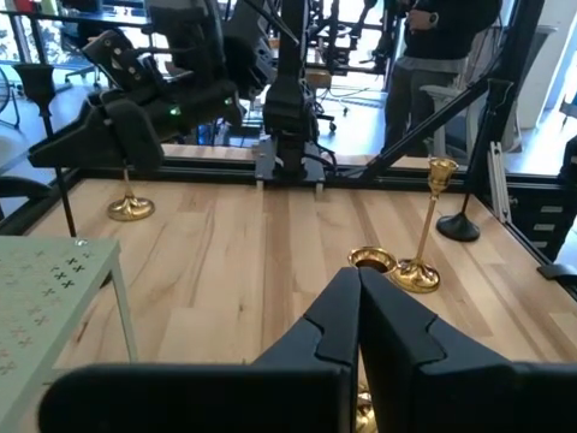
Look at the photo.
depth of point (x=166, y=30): 14.6 in
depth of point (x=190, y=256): 21.5 in
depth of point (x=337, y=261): 21.6 in
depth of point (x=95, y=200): 26.6 in
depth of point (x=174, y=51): 14.9 in
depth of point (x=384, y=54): 82.2 in
